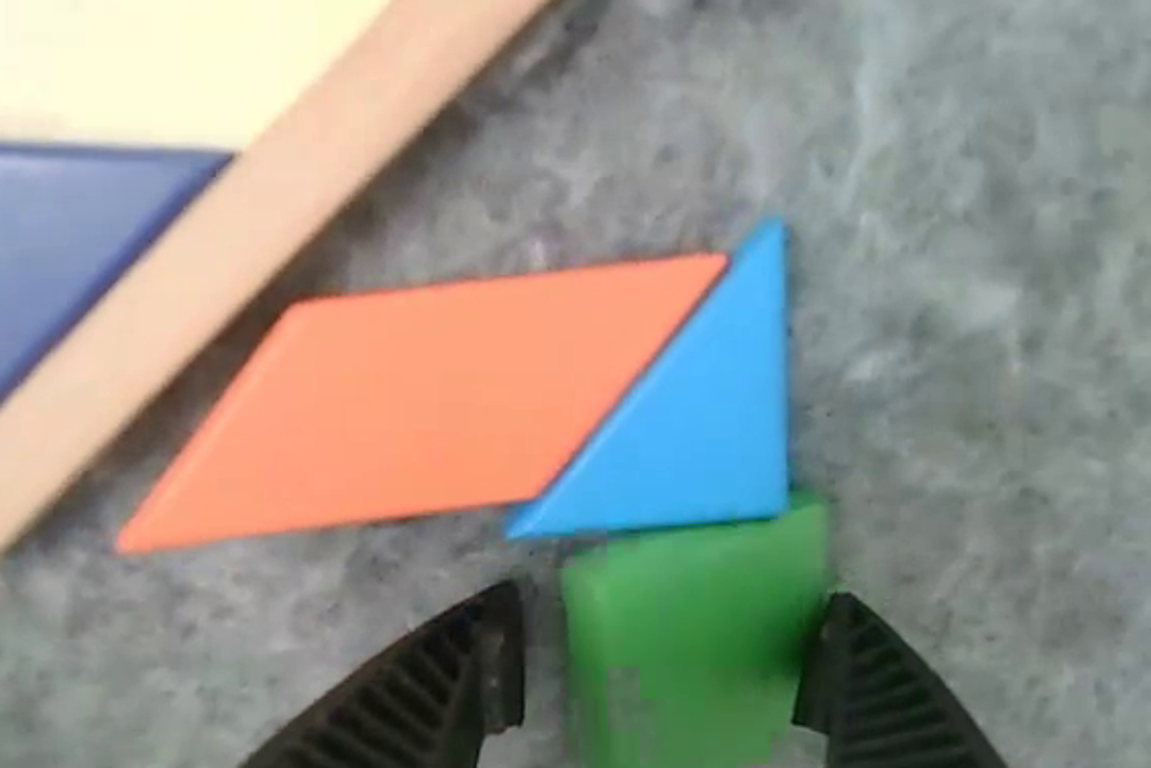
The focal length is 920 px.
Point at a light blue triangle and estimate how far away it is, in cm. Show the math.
Location: (695, 420)
Endpoints: (641, 376), (788, 500)
Apparent size = sqrt((788 - 641)^2 + (500 - 376)^2) = 192 px
Actual size ≈ 2.4 cm
Distance from the camera = focal length * actual size / apparent size = 920 * 2.4 / 192 = 11.5 cm
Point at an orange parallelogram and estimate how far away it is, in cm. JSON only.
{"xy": [422, 428], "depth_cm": 10.3}
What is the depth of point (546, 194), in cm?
10.4
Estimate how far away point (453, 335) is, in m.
0.100
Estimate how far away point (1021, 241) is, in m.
0.112
